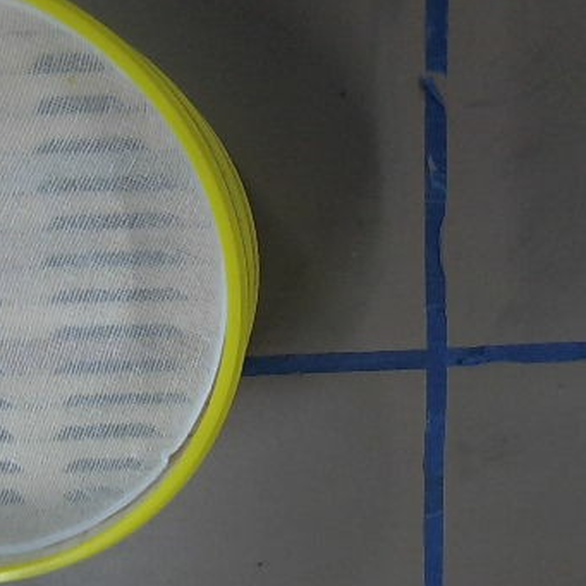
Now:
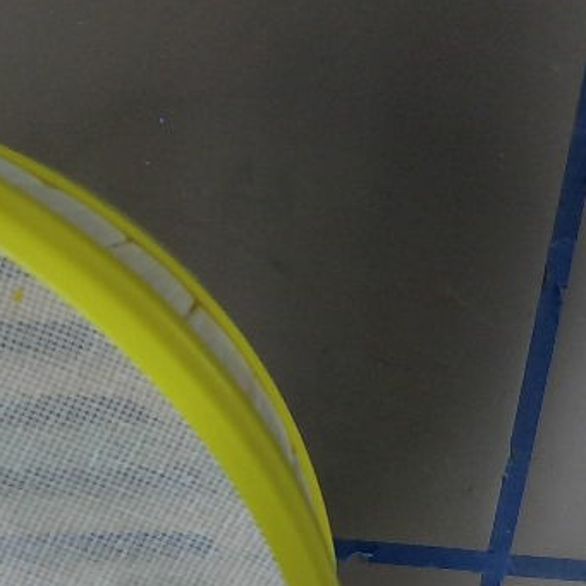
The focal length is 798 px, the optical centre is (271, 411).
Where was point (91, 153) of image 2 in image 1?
[564, 39]
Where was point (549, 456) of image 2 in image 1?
out of view
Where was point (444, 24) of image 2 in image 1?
out of view
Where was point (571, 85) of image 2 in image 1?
out of view
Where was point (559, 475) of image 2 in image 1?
out of view
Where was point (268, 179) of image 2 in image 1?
out of view
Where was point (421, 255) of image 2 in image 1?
out of view
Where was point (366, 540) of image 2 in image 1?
out of view
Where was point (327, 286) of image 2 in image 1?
out of view
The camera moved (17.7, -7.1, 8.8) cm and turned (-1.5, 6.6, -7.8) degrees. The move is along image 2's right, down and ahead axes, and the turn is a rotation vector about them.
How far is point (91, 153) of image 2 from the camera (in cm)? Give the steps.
In image 1: (564, 39)
Lens distortion: small
Corrected for the turn = (564, 39) rotated by (1.5, -6.6, 7.8) degrees = (514, 64)
Disparity in x = 514 - 91 = 423 px
Pixels from centre = 514 - 271 = 243 px
Depth = (focal length * move right - pixels from centre * move ahead) / disparity = (798 * 17.7 - 243 * 8.8) / 423 = (14124.6 - 2138.4) / 423 = 11986.2 / 423 = 28.3 cm
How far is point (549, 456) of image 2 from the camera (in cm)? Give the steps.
In image 1: out of view, so can't triangulate
Depth by eye: about 32.9 cm
